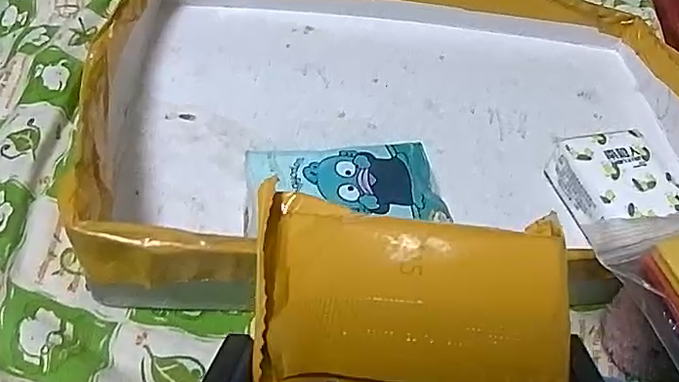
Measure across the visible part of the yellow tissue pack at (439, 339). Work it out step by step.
True size ≈ 5.6 cm
Opposite edges: (254, 339), (568, 339)
Apparent size = 568 - 254 = 314 px
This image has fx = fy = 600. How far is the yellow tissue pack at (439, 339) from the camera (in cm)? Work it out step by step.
Distance = focal length × true size / apparent size = 600 × 5.6 / 314 = 10.7 cm
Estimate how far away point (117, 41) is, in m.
0.231
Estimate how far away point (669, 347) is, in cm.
16.4
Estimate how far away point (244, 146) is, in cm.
25.0
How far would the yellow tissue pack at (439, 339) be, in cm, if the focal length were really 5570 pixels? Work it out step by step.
Distance = focal length × true size / apparent size = 5570 × 5.6 / 314 = 99.3 cm
